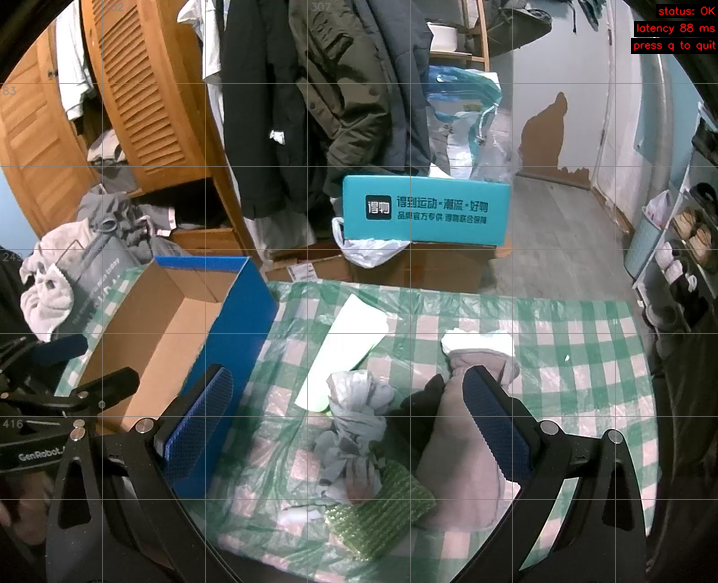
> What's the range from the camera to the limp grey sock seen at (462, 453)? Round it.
22 cm
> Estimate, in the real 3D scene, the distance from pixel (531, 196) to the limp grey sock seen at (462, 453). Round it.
143 cm
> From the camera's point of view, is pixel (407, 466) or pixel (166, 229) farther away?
pixel (166, 229)
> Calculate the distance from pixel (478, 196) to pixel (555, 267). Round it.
66 cm
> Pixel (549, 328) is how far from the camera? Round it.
32 cm
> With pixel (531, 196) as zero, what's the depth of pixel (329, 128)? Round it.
-61 cm
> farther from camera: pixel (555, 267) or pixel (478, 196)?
pixel (555, 267)
